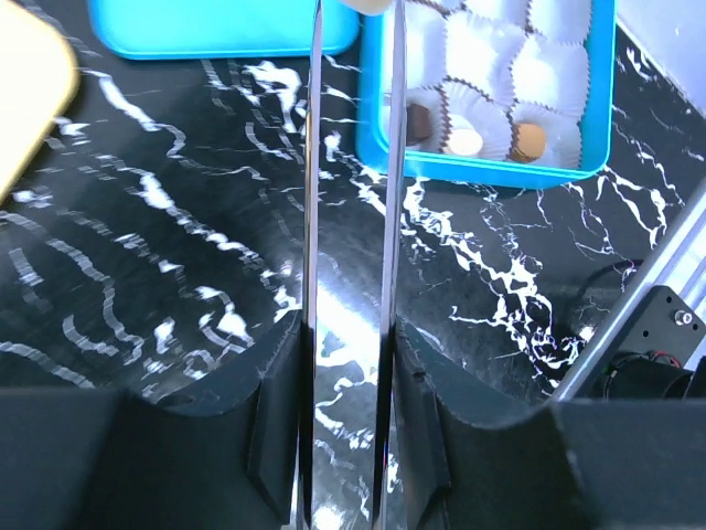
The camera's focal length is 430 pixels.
Estimate the real-world distance between the spot at pixel (x=339, y=443) and the teal box at (x=496, y=166).
Looks like 0.242 metres.
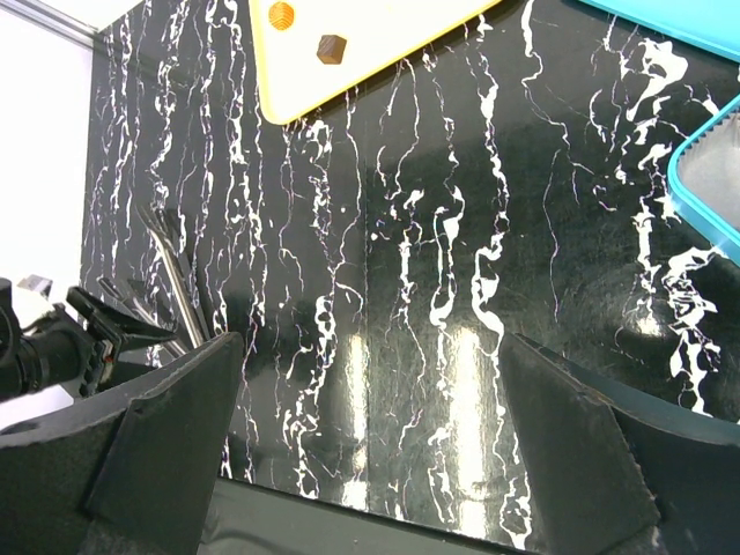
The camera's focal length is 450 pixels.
Estimate the real-world distance between the spot at pixel (x=187, y=126) and the teal box at (x=711, y=174).
Looks like 0.599 metres.
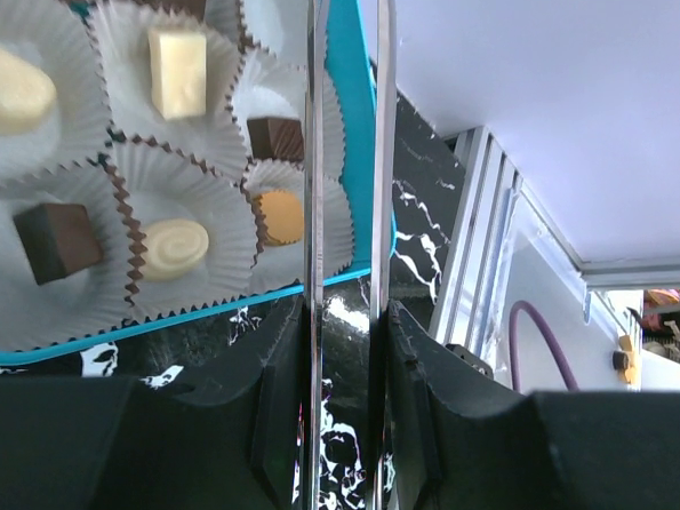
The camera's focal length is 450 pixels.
Estimate the real-world distance between the aluminium rail at (x=476, y=271) and the spot at pixel (x=382, y=366).
Looks like 0.301 metres.
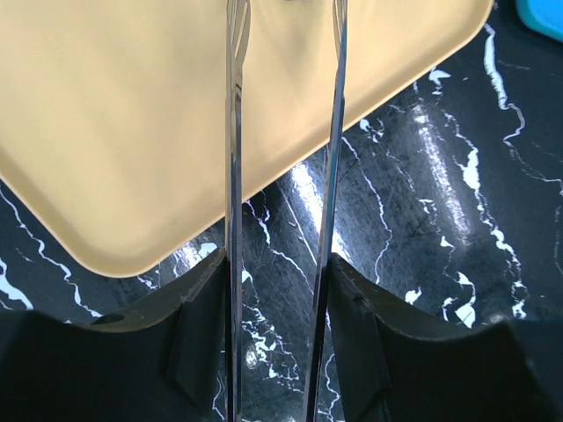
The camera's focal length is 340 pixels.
Estimate the real-world distance between the spot at pixel (x=296, y=307) and the tray at (x=132, y=132).
Looks like 0.161 metres.
